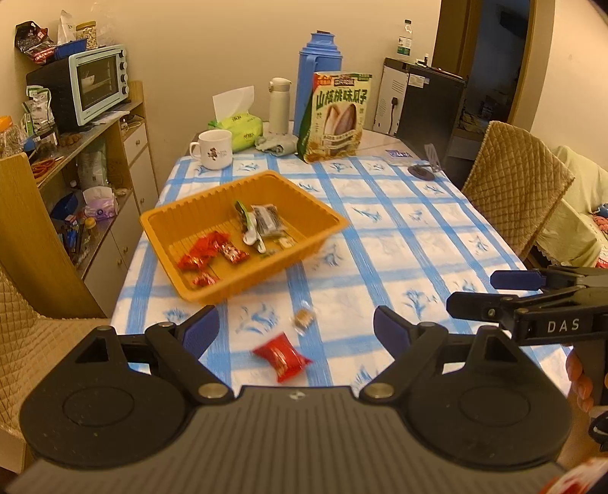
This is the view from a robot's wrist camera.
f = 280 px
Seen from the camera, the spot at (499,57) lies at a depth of 2863 millimetres.
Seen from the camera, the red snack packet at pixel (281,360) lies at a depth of 294 millimetres.
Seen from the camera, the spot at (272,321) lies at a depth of 368 millimetres.
